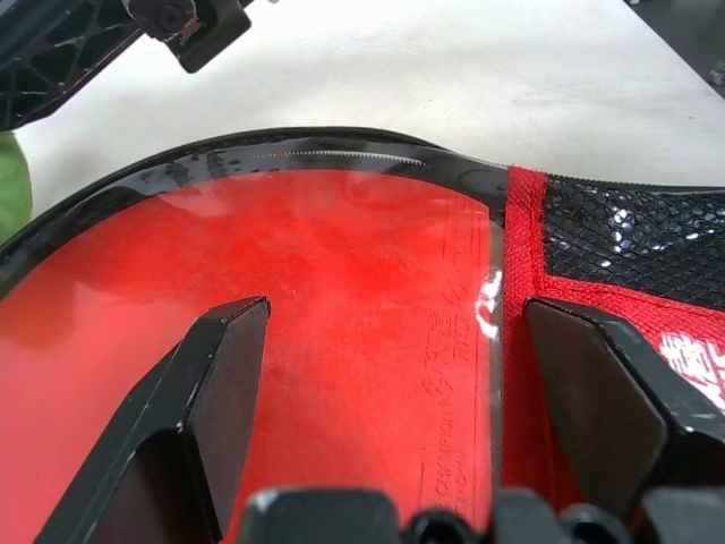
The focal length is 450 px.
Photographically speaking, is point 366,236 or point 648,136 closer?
point 366,236

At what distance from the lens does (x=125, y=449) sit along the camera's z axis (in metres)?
0.056

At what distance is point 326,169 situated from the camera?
156 mm

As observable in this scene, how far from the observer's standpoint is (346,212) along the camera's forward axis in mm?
144

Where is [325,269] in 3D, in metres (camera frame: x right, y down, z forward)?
(-0.010, -0.002, 0.131)

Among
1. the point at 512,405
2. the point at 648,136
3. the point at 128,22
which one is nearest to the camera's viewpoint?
the point at 512,405

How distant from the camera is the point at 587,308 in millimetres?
89

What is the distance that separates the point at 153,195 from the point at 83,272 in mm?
38

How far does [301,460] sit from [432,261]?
62 millimetres

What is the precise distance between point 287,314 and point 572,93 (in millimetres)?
187

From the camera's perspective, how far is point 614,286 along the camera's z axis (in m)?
0.110

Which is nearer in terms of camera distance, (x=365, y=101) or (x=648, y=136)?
(x=648, y=136)

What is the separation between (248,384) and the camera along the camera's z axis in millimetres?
90

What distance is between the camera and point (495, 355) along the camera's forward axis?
0.105 m

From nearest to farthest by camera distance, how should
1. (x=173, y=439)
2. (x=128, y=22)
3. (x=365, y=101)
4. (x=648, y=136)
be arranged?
(x=173, y=439), (x=128, y=22), (x=648, y=136), (x=365, y=101)

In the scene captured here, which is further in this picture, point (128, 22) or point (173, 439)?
point (128, 22)

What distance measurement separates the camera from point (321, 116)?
0.730 ft

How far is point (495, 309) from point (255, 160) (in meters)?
0.103

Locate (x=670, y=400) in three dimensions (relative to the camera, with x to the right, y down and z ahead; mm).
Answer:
(43, 17, 61)

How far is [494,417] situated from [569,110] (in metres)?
0.170

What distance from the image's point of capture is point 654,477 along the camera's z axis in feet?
0.203

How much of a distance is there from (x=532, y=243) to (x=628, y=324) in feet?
0.154

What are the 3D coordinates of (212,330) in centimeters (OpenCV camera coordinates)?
(-2.5, 0.9, 7.6)
